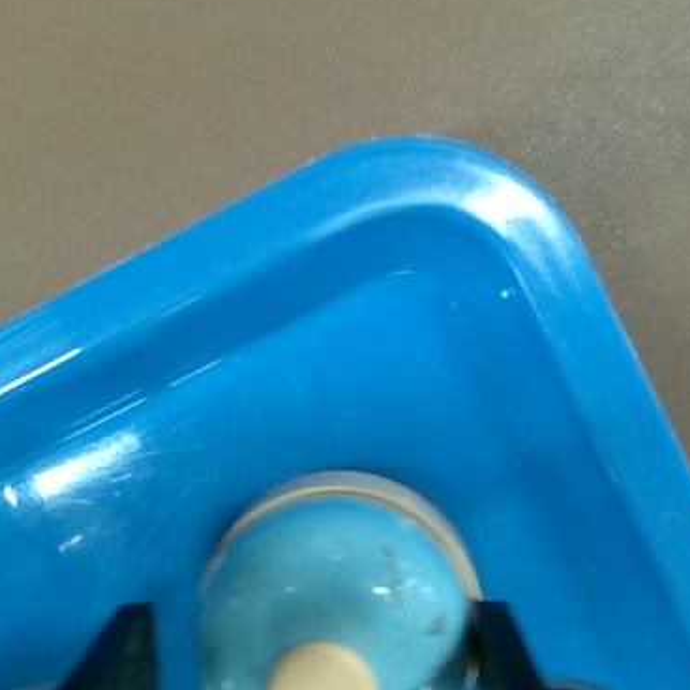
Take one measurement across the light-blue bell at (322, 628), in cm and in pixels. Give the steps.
Physical size ≈ 5.5 cm
Edges: (201, 620), (467, 638)
Apparent size = √((467 - 201)² + (638 - 620)²) = 267 px
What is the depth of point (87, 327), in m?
0.142
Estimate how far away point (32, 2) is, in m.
0.171
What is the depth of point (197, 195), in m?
0.171
